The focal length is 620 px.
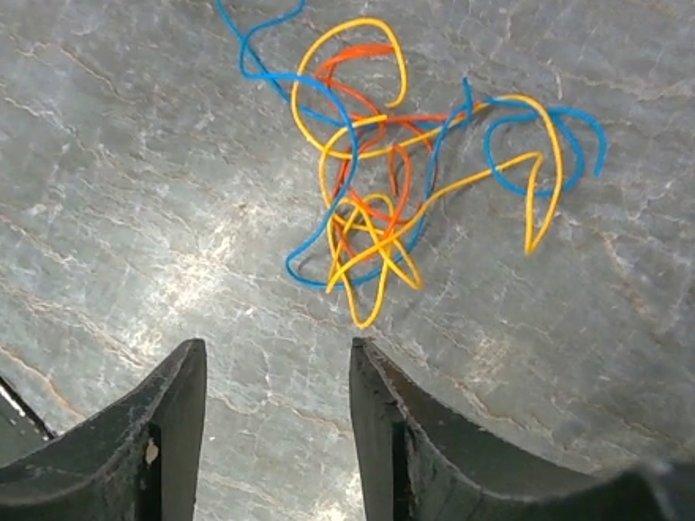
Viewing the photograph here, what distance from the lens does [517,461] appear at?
0.261 ft

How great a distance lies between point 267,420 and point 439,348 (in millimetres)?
89

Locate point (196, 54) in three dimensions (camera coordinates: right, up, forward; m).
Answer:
(-0.073, 0.099, 0.294)

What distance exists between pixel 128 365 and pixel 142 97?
13.5cm

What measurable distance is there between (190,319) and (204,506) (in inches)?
3.71

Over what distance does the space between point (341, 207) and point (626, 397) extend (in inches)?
5.75

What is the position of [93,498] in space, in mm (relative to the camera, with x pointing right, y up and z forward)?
(-26, -24, 60)

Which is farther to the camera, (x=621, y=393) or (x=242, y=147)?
(x=242, y=147)

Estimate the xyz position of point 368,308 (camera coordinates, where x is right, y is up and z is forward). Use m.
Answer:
(0.009, -0.022, 0.285)

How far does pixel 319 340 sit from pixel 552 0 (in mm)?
177

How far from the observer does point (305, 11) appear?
28.6cm

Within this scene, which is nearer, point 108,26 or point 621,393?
point 621,393

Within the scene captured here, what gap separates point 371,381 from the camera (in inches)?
4.61

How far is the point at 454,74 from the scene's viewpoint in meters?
0.277

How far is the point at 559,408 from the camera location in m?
0.274

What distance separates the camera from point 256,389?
0.966 ft

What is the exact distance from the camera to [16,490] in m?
0.061

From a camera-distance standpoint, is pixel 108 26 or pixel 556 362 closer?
pixel 556 362

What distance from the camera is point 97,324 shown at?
30.6 cm

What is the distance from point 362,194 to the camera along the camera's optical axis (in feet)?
0.932

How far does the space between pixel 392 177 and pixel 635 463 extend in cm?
16.0
